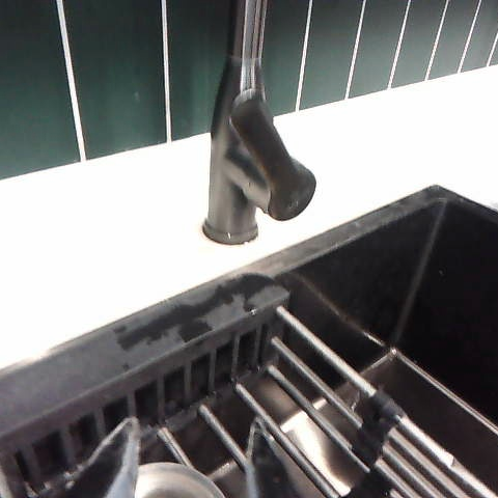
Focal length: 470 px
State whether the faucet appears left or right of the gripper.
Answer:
Right.
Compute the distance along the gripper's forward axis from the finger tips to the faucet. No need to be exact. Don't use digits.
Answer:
Nine inches.
